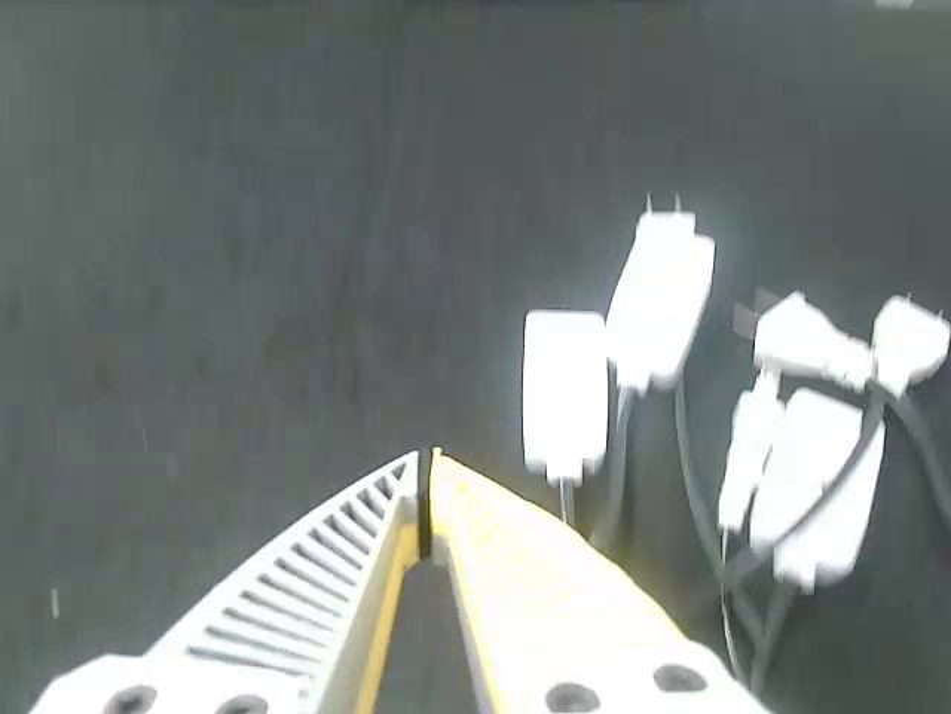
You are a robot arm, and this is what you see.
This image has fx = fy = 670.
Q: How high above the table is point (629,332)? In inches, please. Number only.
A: 0.8
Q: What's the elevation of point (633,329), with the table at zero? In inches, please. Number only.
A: 0.8
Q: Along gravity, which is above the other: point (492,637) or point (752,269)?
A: point (492,637)
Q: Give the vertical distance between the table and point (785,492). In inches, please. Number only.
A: 0.7
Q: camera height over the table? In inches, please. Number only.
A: 9.1
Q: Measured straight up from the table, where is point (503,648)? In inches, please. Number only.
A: 5.7
